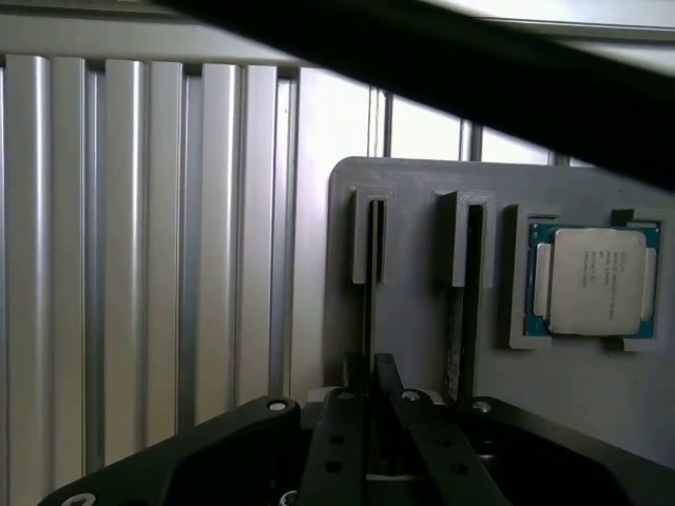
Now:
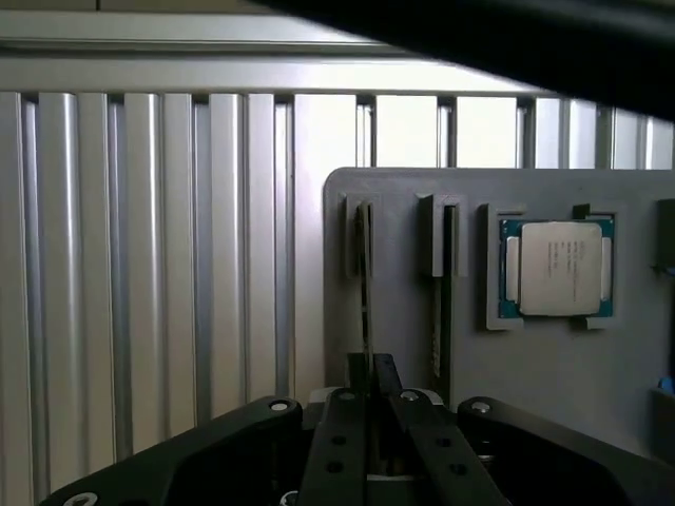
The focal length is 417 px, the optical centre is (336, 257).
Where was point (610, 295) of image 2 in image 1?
[651, 314]
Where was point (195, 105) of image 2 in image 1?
[187, 77]
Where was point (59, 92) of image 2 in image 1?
[30, 54]
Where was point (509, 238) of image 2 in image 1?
[540, 245]
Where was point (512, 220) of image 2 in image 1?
[543, 225]
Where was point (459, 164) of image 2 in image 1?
[484, 158]
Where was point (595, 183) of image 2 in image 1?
[638, 186]
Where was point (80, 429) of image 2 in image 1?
[44, 436]
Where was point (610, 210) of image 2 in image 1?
[655, 217]
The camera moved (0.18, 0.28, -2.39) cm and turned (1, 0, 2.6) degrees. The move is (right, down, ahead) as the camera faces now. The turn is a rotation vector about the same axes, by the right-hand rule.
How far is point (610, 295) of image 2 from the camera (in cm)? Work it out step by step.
Same point in image 1: (651, 314)
Lens distortion: small
Without the rotation = (651, 314) rotated by (-1, 0, -2.6) degrees = (654, 307)
Parallax in x = 654 - 610 = 44 px
Pixels from centre = 654 - 336 = 318 px
Depth = (focal length · move right - pixels from centre · move ahead) / parallax = (417 · 0.18 - 318 · (-2.39)) / 44 = (75.06 - (-760.02)) / 44 = 835.08 / 44 = 19.0 cm
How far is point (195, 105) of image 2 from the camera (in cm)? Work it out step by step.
Same point in image 1: (187, 77)
Lens distortion: small
Without the rotation = (187, 77) rotated by (-1, 0, -2.6) degrees = (180, 92)
Parallax in x = 180 - 195 = -15 px
Pixels from centre = 180 - 336 = -156 px
Depth = (focal length · move right - pixels from centre · move ahead) / parallax = (417 · 0.18 - (-156) · (-2.39)) / (-15) = (75.06 - 372.84) / (-15) = -297.78 / (-15) = 19.9 cm
